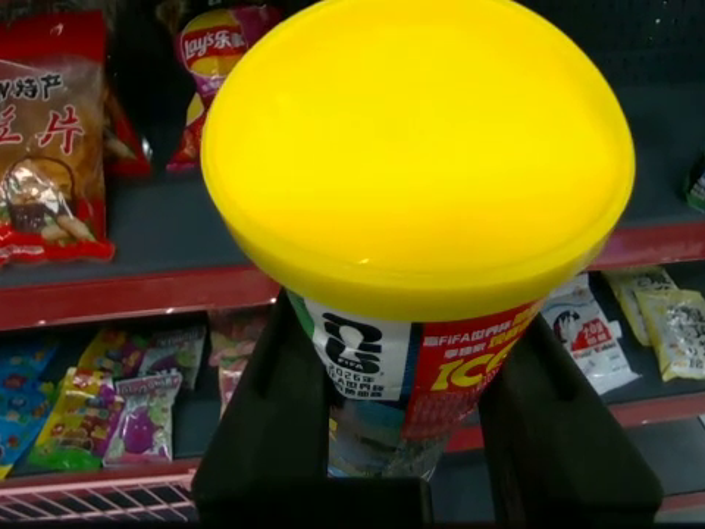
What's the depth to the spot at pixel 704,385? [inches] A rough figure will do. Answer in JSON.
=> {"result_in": 32}
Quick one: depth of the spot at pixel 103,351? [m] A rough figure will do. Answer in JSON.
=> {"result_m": 0.86}
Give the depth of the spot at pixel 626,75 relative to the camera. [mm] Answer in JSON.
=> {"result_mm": 680}
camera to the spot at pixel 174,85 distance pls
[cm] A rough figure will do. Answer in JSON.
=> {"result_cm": 61}
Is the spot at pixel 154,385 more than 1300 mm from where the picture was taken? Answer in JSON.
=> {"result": false}
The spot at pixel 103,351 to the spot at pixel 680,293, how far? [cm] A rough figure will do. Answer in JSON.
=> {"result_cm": 110}
